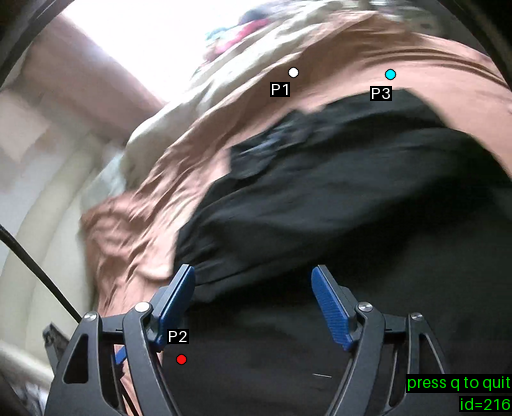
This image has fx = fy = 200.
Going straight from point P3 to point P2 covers 64.7 centimetres.
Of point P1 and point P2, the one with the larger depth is point P1.
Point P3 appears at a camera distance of 26.3 centimetres.
